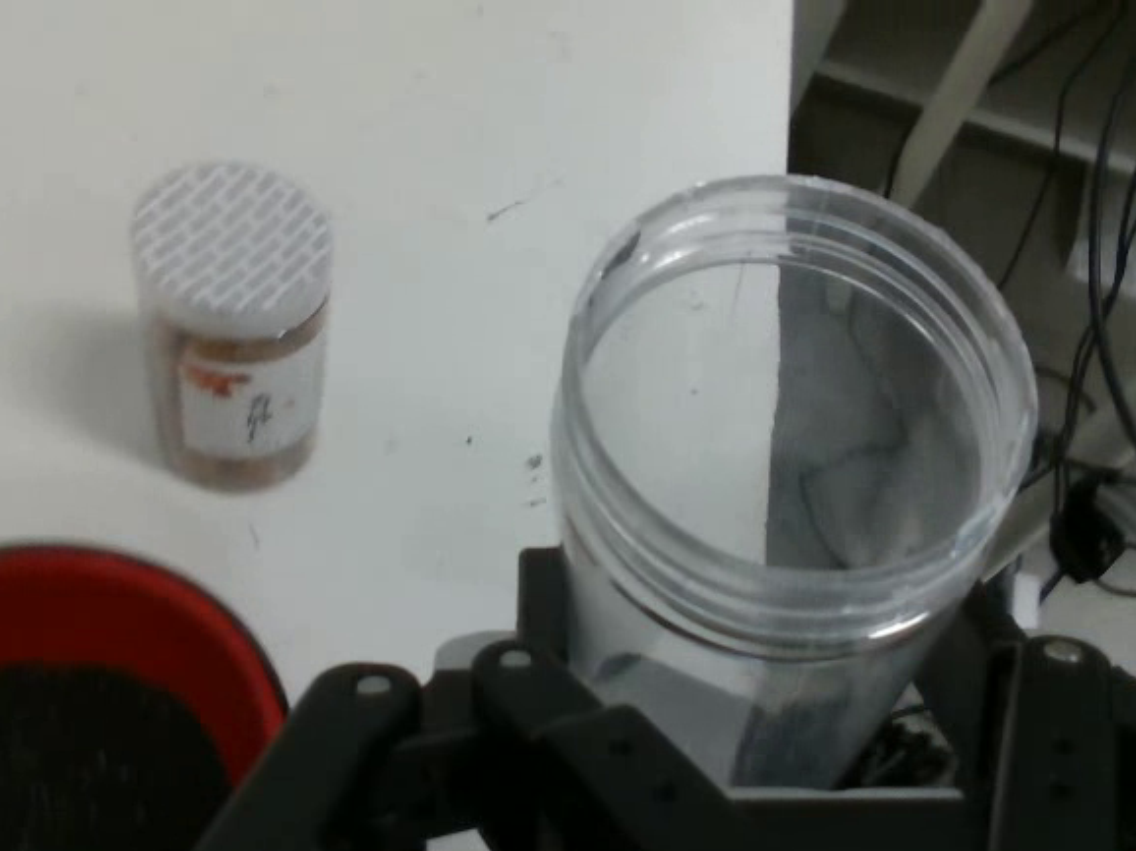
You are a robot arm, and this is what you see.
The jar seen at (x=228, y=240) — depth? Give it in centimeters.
Depth: 39 cm.
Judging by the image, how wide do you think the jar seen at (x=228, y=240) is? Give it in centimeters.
Around 6 cm across.
